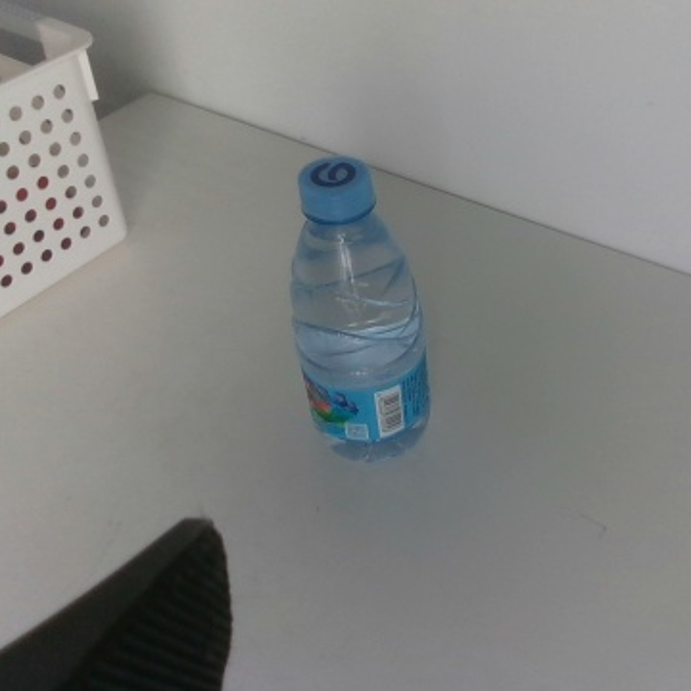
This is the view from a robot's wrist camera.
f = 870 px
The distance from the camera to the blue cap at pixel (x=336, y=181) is 0.374 m.
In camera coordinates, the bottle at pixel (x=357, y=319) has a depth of 0.401 m.
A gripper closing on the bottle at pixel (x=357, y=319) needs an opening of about 0.058 m.
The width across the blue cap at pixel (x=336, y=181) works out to 0.031 m.
